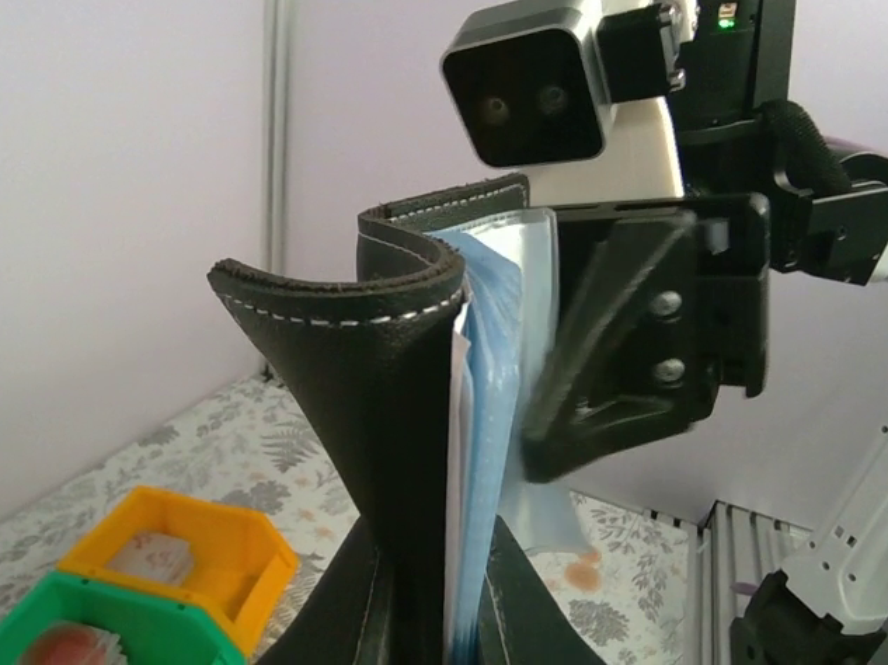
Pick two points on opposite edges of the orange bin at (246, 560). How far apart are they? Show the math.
Real size ≈ 18.6 cm
Edge pixels: (105, 516), (280, 596)
Size in the image = √((280 − 105)² + (596 − 516)²) = 192 px
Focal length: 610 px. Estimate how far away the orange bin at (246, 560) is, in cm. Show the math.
Depth = focal length × real size / size in the image = 610 × 18.6 / 192 = 59.1 cm
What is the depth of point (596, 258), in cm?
16.5
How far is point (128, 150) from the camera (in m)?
0.68
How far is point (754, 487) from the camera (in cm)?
80.7
